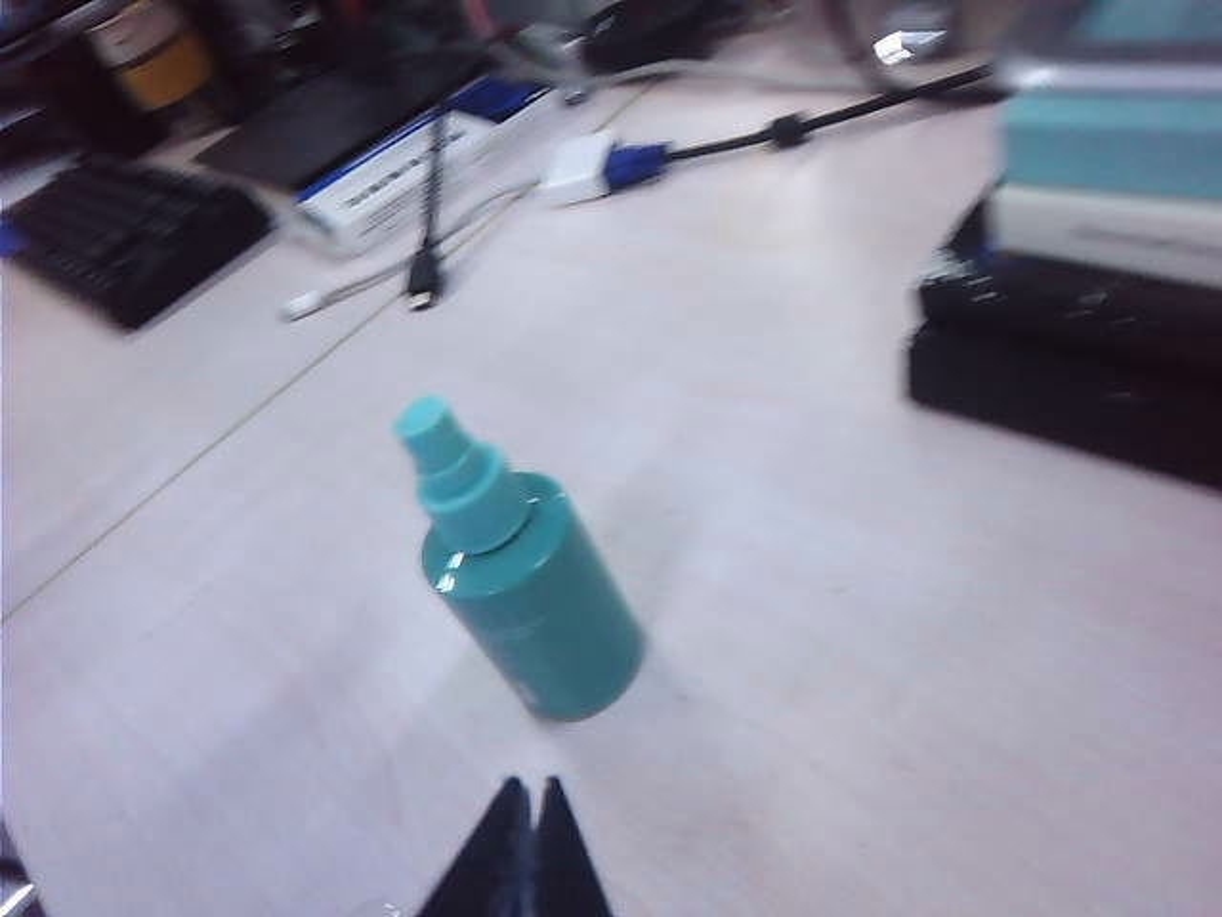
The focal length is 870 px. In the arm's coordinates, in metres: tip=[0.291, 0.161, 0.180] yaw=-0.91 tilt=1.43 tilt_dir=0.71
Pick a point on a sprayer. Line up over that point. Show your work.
Sprayer: pixel (520, 595)
Spot straight below the gripper: below the image
Error right in the image ≈ -0.049 m
Error up in the image ≈ 0.109 m
Image right, in the arm's axes = (cos(yaw), sin(yaw)) = (cos(-0.91), sin(-0.91)) = (0.614, -0.790)
Image up, in the arm's axes = (-sin(yaw), cos(yaw)) = (0.790, 0.614)
Move = error right × image right + error up × image up = -0.049 × (0.614, -0.790) + 0.109 × (0.790, 0.614) = (0.056, 0.106) m
New position = tip + move = (0.291, 0.161) + (0.056, 0.106) = (0.347, 0.267) m
Distance to move = √(0.056² + 0.106²) = 0.120 m
Lined up before the move (within 0.02 m)? 0.120 ≥ 0.02, so no
